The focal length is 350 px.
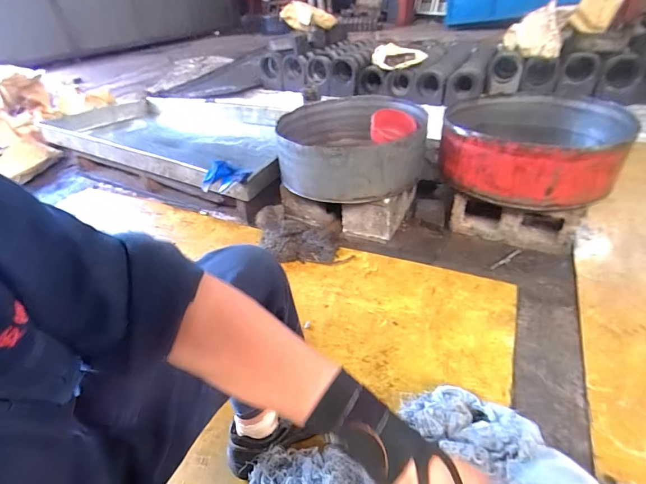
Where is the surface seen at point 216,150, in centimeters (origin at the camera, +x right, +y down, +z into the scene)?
(-55.8, -47.6, 184.2)

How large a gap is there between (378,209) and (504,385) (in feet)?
2.07

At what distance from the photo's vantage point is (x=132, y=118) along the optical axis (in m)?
2.34

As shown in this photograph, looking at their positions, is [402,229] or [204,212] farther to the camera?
[204,212]

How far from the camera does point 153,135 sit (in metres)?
2.13

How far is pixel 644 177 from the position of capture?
1.52 m

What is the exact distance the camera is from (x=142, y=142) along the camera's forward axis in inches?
79.94

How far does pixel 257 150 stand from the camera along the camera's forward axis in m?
1.75

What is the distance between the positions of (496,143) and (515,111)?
0.42m

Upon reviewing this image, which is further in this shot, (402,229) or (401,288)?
(402,229)

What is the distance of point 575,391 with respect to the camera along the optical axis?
31.16 inches

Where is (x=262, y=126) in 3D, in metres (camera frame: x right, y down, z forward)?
(-0.346, -0.658, 2.006)

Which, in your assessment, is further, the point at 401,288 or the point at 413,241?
the point at 413,241

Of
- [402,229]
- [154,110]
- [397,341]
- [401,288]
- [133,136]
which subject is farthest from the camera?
[154,110]

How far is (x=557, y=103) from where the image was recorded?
4.041 feet

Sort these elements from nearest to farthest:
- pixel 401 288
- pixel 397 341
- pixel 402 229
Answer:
pixel 397 341, pixel 401 288, pixel 402 229

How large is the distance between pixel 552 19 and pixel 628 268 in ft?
6.10

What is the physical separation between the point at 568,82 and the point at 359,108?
162.5 cm

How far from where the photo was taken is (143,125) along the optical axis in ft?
7.52

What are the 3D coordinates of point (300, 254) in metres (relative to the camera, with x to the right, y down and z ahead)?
(-0.080, 0.042, 1.238)

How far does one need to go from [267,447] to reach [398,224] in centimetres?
88.0

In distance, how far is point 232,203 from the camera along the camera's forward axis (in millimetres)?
1476

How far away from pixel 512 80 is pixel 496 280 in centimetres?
189.9
